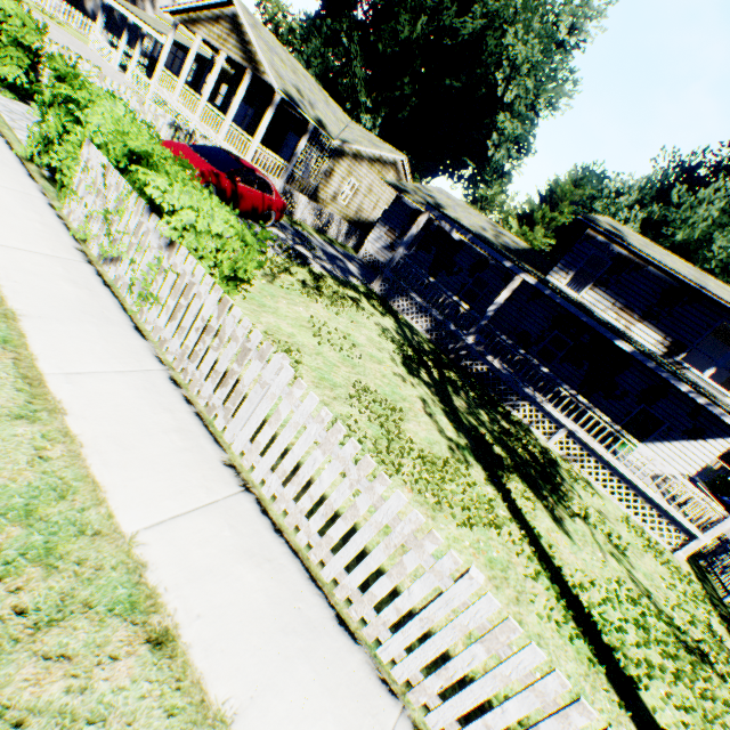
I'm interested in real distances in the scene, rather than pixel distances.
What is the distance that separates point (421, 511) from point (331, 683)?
9.33ft

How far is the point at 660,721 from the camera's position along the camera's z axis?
4832 mm

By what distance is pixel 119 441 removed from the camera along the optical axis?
321 cm

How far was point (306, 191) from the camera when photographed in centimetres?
2231

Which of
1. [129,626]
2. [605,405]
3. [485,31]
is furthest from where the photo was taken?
[485,31]

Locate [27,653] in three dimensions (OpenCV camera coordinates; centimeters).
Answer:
(-179, 153, 193)

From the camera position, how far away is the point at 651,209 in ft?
103

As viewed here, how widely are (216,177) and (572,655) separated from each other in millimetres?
13195

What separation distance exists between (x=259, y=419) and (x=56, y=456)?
1595 millimetres

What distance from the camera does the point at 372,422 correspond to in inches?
260

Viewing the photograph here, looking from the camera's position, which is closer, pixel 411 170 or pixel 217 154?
pixel 217 154

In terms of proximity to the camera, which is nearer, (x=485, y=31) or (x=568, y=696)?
(x=568, y=696)

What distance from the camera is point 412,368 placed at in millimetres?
10859

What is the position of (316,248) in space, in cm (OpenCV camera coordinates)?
(-227, -548, 1709)

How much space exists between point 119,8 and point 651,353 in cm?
3569

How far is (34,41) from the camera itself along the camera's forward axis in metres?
8.04

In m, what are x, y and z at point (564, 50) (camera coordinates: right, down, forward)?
(21.35, -33.71, 39.16)

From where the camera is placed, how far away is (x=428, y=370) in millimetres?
11680

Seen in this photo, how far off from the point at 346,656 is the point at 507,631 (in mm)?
1289

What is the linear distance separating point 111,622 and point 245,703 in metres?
0.98

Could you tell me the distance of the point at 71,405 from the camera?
3.21 m

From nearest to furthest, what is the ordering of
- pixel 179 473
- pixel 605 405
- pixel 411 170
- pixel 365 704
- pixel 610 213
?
pixel 365 704, pixel 179 473, pixel 605 405, pixel 610 213, pixel 411 170
